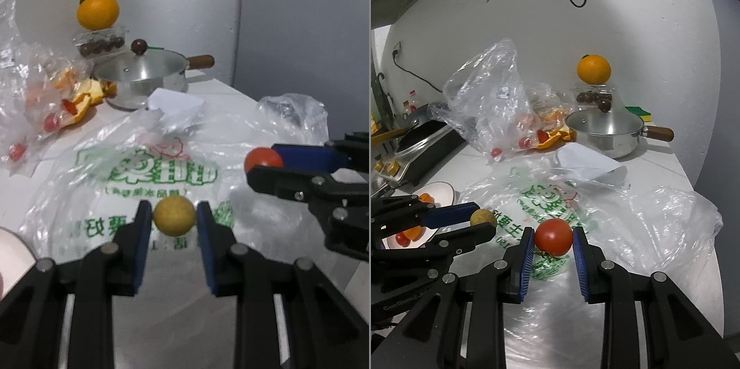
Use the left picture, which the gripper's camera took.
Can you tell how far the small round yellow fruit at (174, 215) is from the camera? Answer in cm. 11.7 cm
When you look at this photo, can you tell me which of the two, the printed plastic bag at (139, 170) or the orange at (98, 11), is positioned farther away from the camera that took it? the orange
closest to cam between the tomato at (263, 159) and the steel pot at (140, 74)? the tomato
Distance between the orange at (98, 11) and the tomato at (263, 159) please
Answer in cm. 43.6 cm
